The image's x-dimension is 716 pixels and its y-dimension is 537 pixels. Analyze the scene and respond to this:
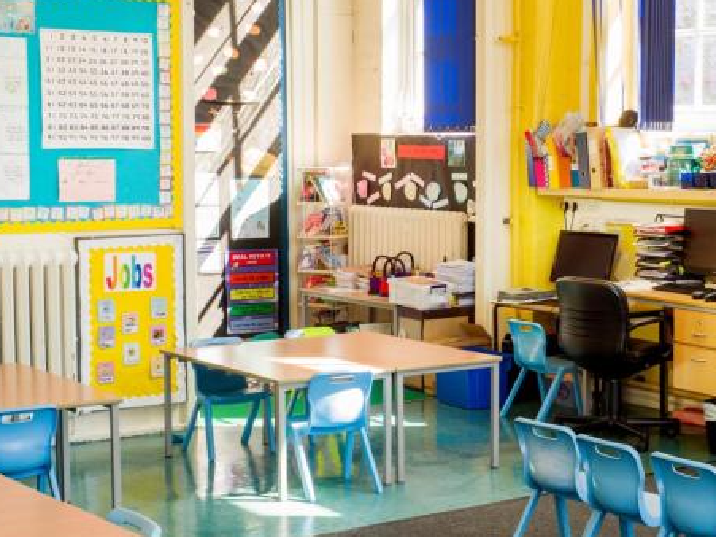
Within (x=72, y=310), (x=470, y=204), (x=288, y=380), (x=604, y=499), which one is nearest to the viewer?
(x=604, y=499)

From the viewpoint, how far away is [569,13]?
9.92 m

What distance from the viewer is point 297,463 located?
7.74 m

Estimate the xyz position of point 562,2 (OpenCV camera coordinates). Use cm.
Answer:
(137, -178, 993)

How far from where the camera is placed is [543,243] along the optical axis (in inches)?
402

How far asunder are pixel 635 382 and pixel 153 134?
11.4ft

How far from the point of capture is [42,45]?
8.52 m

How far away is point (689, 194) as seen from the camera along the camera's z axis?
347 inches

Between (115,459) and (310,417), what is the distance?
1.03 meters

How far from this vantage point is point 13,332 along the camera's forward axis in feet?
28.0

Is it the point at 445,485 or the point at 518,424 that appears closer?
the point at 518,424

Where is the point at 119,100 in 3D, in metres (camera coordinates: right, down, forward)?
(-1.37, -0.97, 8.79)

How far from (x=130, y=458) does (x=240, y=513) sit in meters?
1.50

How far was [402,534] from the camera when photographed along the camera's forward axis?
669cm

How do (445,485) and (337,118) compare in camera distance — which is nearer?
(445,485)

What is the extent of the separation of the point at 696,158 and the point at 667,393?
149cm

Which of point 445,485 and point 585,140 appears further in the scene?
point 585,140

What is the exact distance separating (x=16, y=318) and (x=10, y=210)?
0.61m

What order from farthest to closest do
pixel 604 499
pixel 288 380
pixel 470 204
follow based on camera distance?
pixel 470 204, pixel 288 380, pixel 604 499

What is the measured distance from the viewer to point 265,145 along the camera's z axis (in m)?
11.7

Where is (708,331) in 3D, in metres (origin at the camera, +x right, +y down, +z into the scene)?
(1.99, 0.35, 8.31)

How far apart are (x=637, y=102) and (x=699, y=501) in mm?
4670

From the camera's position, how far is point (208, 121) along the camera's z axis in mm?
11479
